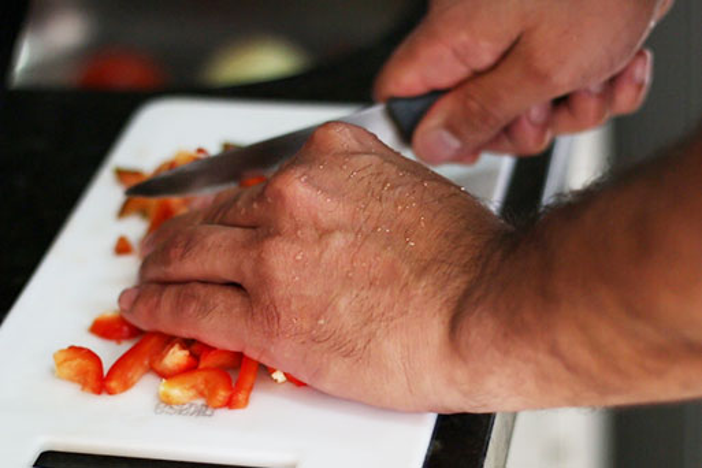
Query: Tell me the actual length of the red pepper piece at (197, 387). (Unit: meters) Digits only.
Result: 0.029
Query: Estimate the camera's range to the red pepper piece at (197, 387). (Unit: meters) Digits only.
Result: 0.689
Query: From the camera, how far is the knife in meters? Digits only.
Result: 0.769
